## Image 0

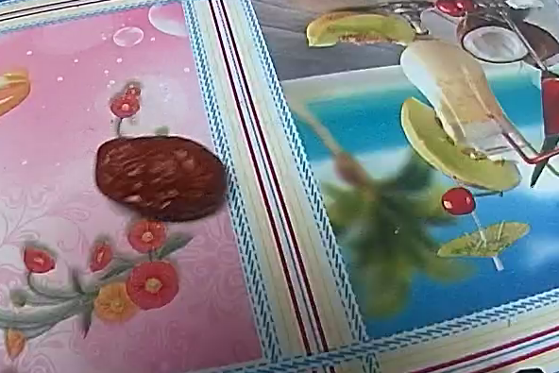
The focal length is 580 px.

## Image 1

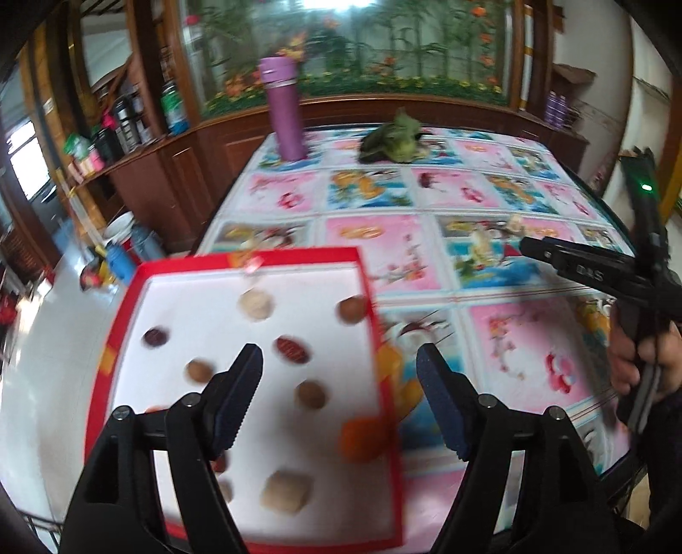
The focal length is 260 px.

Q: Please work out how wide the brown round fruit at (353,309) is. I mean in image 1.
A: About 2.7 cm.
